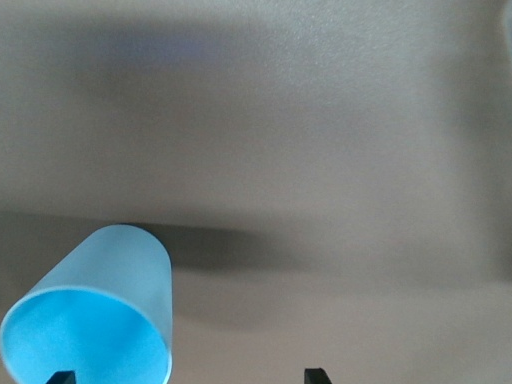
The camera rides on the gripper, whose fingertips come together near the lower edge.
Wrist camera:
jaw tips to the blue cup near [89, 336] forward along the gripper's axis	2.2 in
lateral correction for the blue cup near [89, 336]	left
